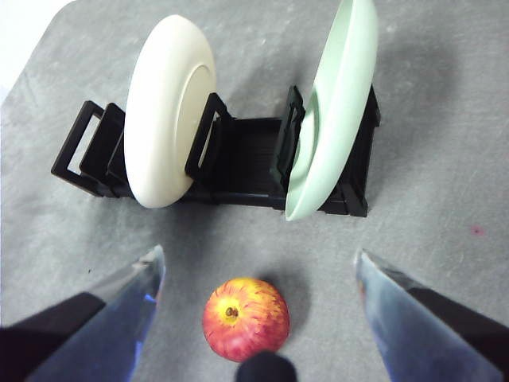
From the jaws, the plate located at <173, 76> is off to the left as seen in the photo.
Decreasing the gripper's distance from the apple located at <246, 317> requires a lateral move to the left.
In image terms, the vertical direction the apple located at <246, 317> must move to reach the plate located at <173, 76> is up.
